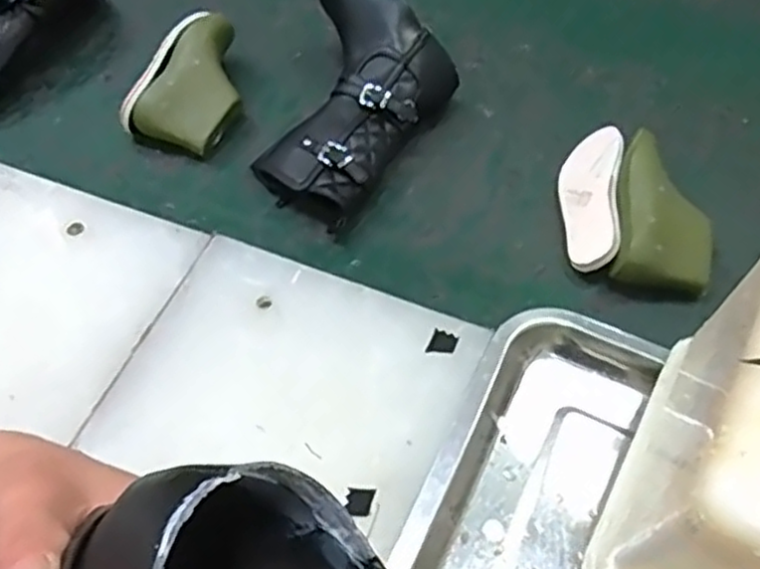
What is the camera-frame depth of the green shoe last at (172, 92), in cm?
61.9
